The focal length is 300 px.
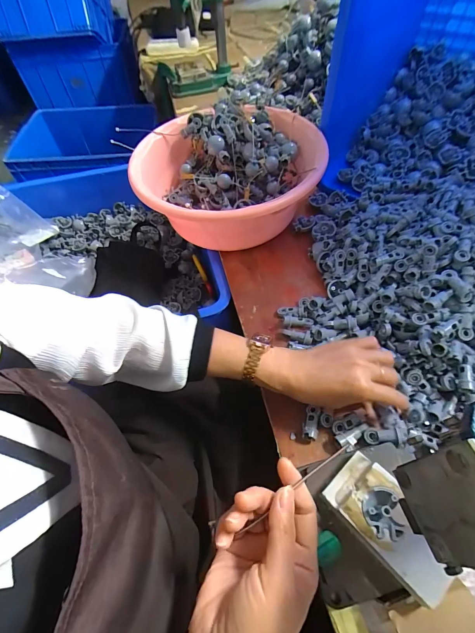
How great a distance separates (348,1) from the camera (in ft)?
1.406

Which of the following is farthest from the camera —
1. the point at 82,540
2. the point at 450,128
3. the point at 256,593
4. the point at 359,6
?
the point at 450,128

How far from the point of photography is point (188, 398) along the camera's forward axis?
46.5cm

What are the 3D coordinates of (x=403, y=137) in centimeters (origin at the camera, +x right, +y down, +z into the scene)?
(36.0, -39.1, 66.3)

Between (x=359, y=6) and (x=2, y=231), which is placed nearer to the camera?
(x=359, y=6)

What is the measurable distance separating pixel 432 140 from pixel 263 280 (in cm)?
46.5

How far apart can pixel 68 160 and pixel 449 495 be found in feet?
5.159

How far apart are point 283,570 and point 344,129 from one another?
739 millimetres

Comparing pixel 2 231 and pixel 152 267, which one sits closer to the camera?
pixel 152 267

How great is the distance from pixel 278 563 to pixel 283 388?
16.0cm

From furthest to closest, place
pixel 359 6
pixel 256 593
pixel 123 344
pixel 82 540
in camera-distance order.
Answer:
pixel 359 6, pixel 123 344, pixel 256 593, pixel 82 540

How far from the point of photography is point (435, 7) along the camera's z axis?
0.685m

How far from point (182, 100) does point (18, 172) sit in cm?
83.3

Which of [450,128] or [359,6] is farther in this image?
[450,128]

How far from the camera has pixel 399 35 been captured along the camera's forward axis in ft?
2.166

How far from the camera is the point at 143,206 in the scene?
0.832 m

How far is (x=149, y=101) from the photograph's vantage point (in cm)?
154.8

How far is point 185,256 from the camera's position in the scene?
75.7 cm

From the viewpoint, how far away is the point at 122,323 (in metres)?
0.340

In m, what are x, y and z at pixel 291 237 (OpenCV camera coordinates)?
(0.098, -0.144, 0.558)

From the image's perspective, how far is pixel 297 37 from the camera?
2.902 feet

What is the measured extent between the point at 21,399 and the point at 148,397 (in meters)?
0.272

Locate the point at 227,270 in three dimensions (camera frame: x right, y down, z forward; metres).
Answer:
(-0.018, -0.081, 0.531)
